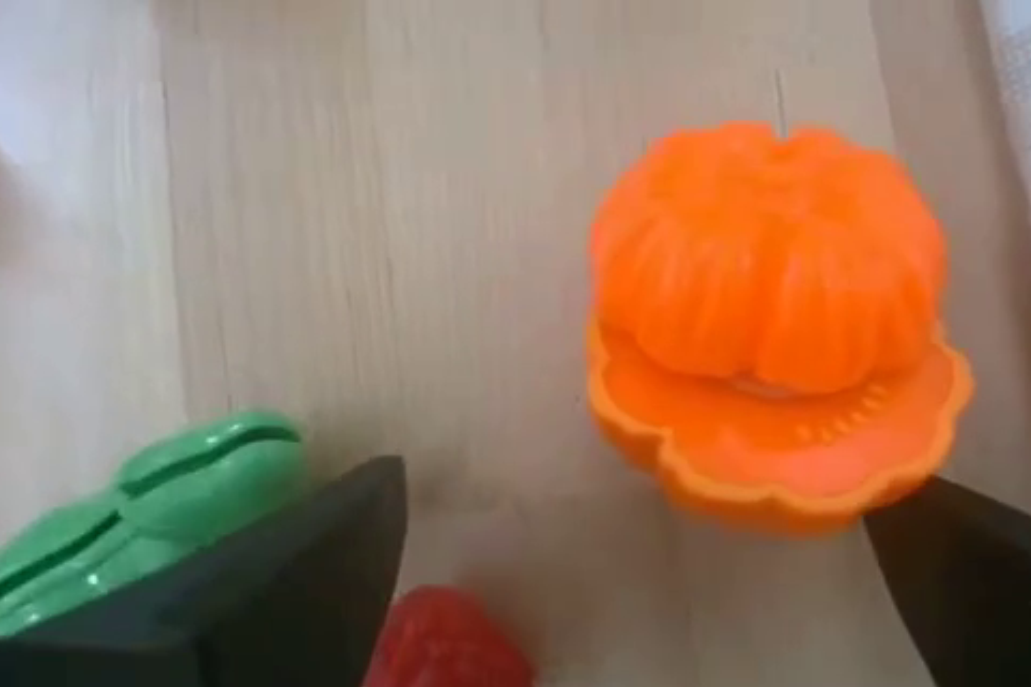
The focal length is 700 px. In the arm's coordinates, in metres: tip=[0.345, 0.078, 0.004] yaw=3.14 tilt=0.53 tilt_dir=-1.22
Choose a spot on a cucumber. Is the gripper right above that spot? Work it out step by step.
Cucumber: at (99, 527)
Going straight down, the gripper lands at: (655, 495)
Gap right in the picture ~ -0.088 m
Gap up in the picture ~ -0.006 m
Picture right, in the arm's axes = (cos(yaw), sin(yaw)) = (cos(3.14), sin(3.14)) = (-1.000, 0.002)
Picture up, in the arm's axes = (-sin(yaw), cos(yaw)) = (-0.002, -1.000)
Move = gap right * picture right + gap up * picture up = -0.088 * (-1.000, 0.002) + (-0.006) * (-0.002, -1.000) = (0.088, 0.006) m
New position = tip + move = (0.345, 0.078) + (0.088, 0.006) = (0.433, 0.084) m
Distance to move = sqrt(0.088**2 + 0.006**2) = 0.088 m
Lined up (within 0.02 m)? 0.088 >= 0.02, so no
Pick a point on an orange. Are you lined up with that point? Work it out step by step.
Orange: at (776, 312)
Going straight down, the gripper lands at: (655, 495)
Gap right in the picture ~ 0.019 m
Gap up in the picture ~ 0.023 m
Picture right, in the arm's axes = (cos(yaw), sin(yaw)) = (cos(3.14), sin(3.14)) = (-1.000, 0.002)
Picture up, in the arm's axes = (-sin(yaw), cos(yaw)) = (-0.002, -1.000)
Move = gap right * picture right + gap up * picture up = 0.019 * (-1.000, 0.002) + 0.023 * (-0.002, -1.000) = (-0.019, -0.023) m
New position = tip + move = (0.345, 0.078) + (-0.019, -0.023) = (0.326, 0.055) m
Distance to move = sqrt((-0.019)**2 + (-0.023)**2) = 0.030 m
Lined up (within 0.02 m)? 0.030 >= 0.02, so no
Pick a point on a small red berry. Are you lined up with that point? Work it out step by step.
Small red berry: at (447, 666)
Going straight down, the gripper lands at: (655, 495)
Gap right in the picture ~ -0.031 m
Gap up in the picture ~ -0.027 m
Picture right, in the arm's axes = (cos(yaw), sin(yaw)) = (cos(3.14), sin(3.14)) = (-1.000, 0.002)
Picture up, in the arm's axes = (-sin(yaw), cos(yaw)) = (-0.002, -1.000)
Move = gap right * picture right + gap up * picture up = -0.031 * (-1.000, 0.002) + (-0.027) * (-0.002, -1.000) = (0.031, 0.027) m
New position = tip + move = (0.345, 0.078) + (0.031, 0.027) = (0.376, 0.105) m
Distance to move = sqrt(0.031**2 + 0.027**2) = 0.041 m
Lined up (within 0.02 m)? 0.041 >= 0.02, so no
